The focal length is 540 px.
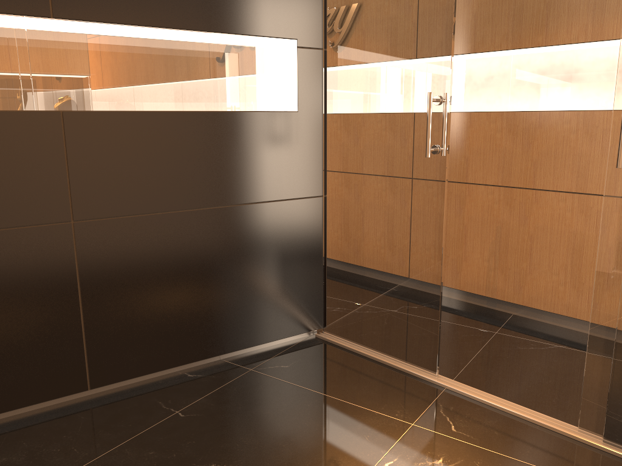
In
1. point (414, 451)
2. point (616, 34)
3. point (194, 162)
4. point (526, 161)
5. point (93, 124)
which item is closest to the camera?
point (414, 451)

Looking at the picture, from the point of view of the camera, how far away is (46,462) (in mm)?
2264

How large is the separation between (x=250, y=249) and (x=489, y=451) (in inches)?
64.2

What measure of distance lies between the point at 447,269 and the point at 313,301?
130 cm

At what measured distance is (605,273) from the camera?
7.38 feet

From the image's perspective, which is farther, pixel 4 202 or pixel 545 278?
pixel 545 278

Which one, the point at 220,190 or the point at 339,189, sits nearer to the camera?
the point at 220,190

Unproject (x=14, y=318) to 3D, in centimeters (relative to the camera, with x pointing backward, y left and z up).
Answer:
(-251, 138, -40)

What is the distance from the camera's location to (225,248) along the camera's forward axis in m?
3.05

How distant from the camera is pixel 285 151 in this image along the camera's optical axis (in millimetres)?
3163

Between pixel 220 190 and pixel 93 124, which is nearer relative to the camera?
pixel 93 124

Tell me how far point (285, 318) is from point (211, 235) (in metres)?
0.76

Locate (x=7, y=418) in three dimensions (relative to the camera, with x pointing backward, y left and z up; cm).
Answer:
(-260, 146, -90)

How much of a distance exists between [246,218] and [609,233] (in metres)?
1.83

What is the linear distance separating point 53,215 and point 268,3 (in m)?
1.58

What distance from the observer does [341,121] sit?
125 inches

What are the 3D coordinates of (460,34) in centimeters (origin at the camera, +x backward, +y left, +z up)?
(-384, -107, 141)

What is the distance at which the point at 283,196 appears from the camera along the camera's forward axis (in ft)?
10.5

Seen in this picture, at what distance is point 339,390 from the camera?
9.36 ft

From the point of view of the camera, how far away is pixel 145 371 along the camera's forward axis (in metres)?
2.91

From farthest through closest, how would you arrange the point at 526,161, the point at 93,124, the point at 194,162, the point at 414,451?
1. the point at 526,161
2. the point at 194,162
3. the point at 93,124
4. the point at 414,451

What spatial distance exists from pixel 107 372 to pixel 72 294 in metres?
0.47

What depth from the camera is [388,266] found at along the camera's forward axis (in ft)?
10.1
